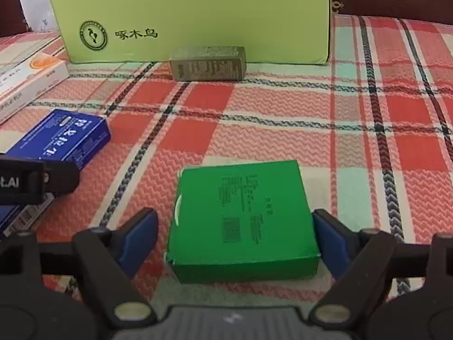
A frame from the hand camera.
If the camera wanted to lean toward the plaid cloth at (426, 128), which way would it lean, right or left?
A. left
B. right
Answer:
B. right
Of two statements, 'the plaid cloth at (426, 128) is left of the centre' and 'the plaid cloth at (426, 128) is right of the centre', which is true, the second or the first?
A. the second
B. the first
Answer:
A. the second
